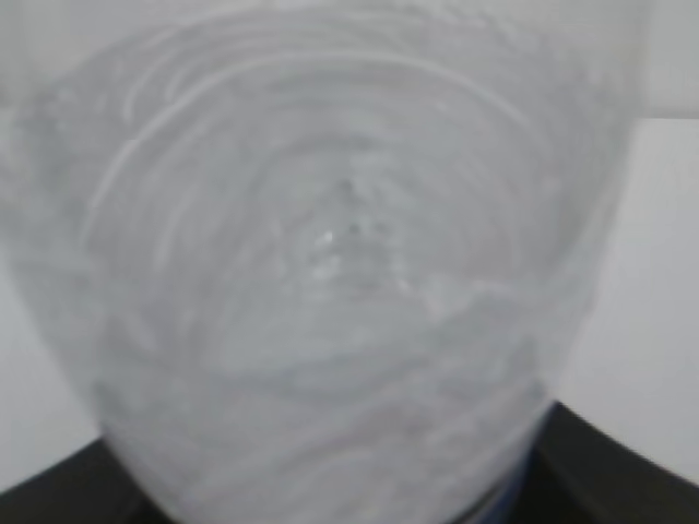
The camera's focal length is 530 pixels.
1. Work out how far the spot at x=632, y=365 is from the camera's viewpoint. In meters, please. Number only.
0.239
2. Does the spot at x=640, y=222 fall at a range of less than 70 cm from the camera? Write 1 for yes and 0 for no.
1
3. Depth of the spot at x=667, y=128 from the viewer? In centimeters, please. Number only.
39.0
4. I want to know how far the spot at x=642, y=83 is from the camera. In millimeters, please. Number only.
396
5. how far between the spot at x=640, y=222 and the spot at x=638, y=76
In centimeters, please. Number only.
14.0
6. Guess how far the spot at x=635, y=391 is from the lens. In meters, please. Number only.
0.229
